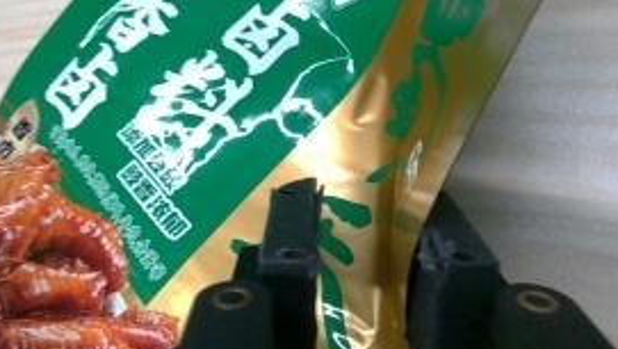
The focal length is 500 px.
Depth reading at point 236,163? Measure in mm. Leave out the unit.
124

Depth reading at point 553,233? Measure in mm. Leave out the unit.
106

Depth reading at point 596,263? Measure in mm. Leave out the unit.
102

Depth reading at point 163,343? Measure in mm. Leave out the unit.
100

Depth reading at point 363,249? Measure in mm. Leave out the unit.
89

